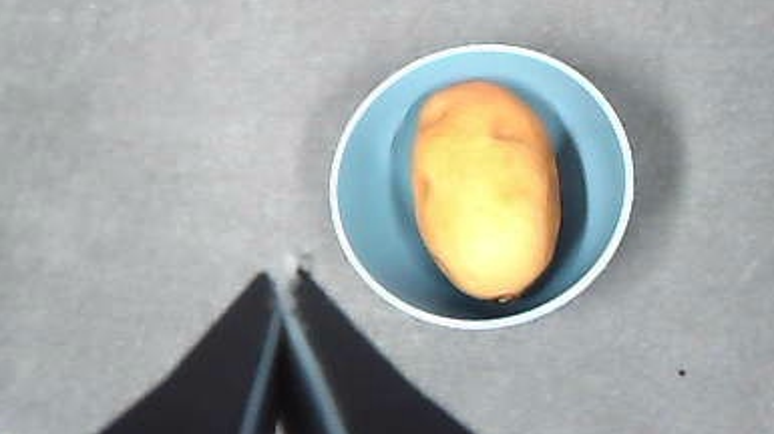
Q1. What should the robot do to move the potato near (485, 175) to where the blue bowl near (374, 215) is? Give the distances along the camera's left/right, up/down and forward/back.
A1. 39 mm to the left, then 21 mm down, then 44 mm forward

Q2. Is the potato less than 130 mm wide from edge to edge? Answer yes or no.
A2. Yes

